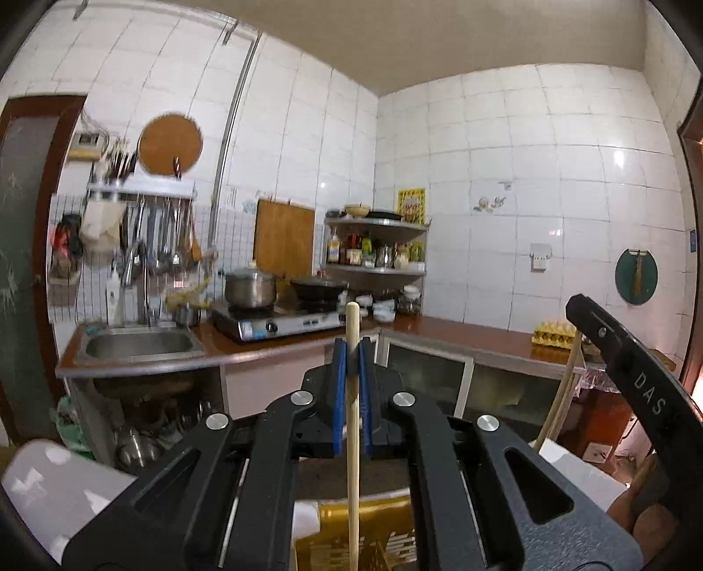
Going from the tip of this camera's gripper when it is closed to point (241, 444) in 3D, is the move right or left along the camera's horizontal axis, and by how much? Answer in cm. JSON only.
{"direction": "left", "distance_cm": 3.0}

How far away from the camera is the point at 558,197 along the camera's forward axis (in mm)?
1277

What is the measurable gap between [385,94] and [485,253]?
176.3 cm

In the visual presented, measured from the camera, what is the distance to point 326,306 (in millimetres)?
1461

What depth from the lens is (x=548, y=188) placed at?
1.320 m

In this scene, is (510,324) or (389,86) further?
(389,86)

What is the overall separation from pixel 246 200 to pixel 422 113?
1.598 m

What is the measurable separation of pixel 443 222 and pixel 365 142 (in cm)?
99.2

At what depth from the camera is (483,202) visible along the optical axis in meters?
1.639

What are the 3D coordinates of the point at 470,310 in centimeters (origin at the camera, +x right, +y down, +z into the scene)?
(81.0, 20.5, 171.5)

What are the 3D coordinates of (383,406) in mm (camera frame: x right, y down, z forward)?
(10, 39, 77)

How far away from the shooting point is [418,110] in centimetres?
194.5

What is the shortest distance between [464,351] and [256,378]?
0.928 m

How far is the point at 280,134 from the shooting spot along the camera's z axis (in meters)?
1.545

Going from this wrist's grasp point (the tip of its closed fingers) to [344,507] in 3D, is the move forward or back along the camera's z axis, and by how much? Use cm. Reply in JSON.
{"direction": "forward", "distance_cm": 3.2}

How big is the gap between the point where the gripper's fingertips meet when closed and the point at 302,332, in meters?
1.098

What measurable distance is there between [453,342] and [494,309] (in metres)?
0.573

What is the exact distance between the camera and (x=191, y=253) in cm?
117.3

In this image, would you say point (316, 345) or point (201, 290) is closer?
point (316, 345)

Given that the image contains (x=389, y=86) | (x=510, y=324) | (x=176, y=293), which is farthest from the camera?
(x=389, y=86)

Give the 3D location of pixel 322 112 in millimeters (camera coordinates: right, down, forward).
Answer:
(-217, -1274, 1771)

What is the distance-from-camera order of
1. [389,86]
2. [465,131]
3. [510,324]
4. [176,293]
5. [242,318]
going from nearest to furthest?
1. [242,318]
2. [176,293]
3. [510,324]
4. [465,131]
5. [389,86]

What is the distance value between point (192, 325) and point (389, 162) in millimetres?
1933

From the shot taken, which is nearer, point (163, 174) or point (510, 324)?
point (163, 174)

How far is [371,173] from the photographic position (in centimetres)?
223.8

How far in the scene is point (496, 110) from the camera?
149.5 cm

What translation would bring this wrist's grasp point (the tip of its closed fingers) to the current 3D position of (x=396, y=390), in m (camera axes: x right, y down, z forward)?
(0.015, 0.002, -0.045)
